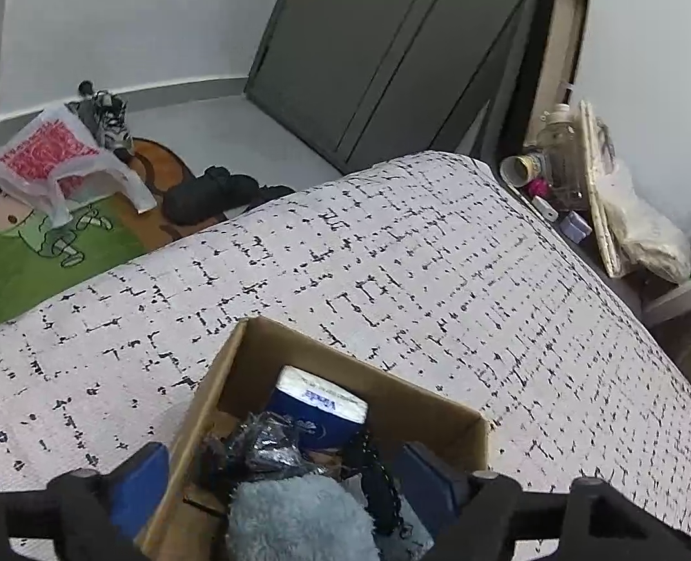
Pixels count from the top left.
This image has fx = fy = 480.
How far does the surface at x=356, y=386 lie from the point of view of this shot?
26.6 centimetres

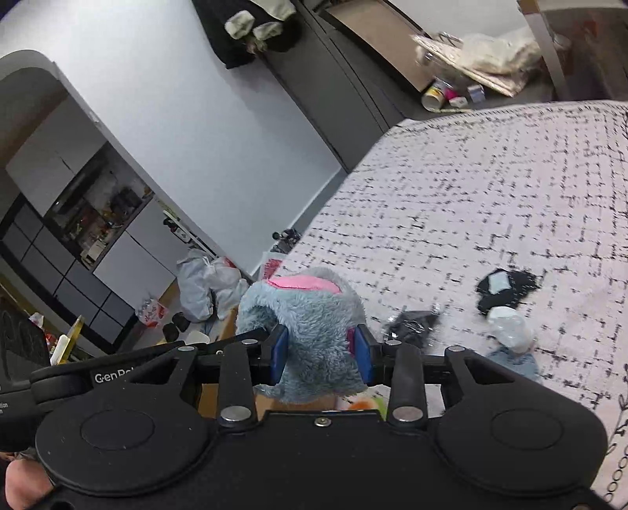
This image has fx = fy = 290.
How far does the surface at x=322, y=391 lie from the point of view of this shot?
13.7 centimetres

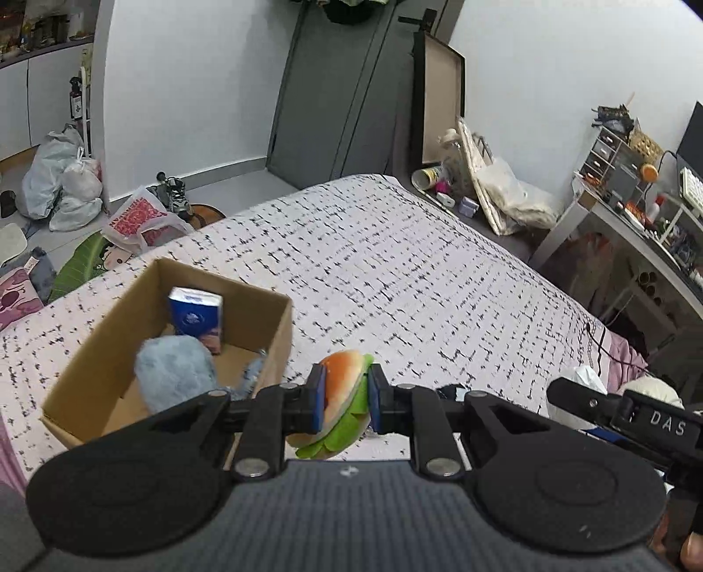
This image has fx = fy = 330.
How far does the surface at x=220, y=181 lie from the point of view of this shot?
151.0 centimetres

